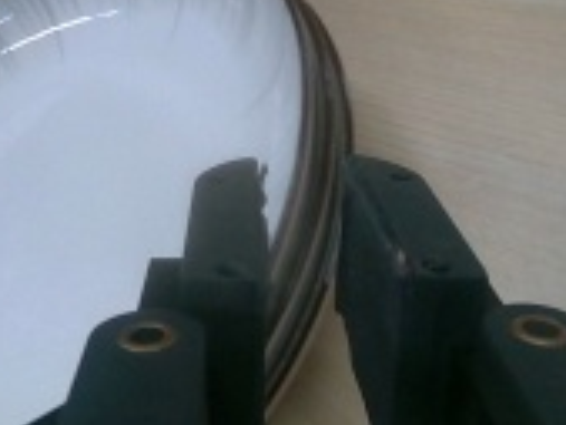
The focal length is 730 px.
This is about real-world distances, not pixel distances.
I'm wondering how far point 386,302 is from point 122,215. A rough figure will do. Write numbers in words. fourteen centimetres
For my depth test, please say which of the top plate at pixel 35,165 and point 386,302 is the farther object. the top plate at pixel 35,165
Please determine how far apart point 162,192 and the top plate at pixel 35,165 are. A rough figure will do. Write numbers in words. five centimetres
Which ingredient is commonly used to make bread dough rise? Yeast
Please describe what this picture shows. Two dark gripper fingers are positioned on either side of the rim of what appears to be a stack of white dishes with dark edges, resting on a light wood-grained surface.
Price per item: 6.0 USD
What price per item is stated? The stated price per item is 6.0 USD.
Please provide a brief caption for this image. Gripper at the edge of stacked dishes
Depth of point 38,282 from the viewer? A rough figure will do. Write numbers in words. twenty-one centimetres
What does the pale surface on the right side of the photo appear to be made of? Wood or a wood-like material
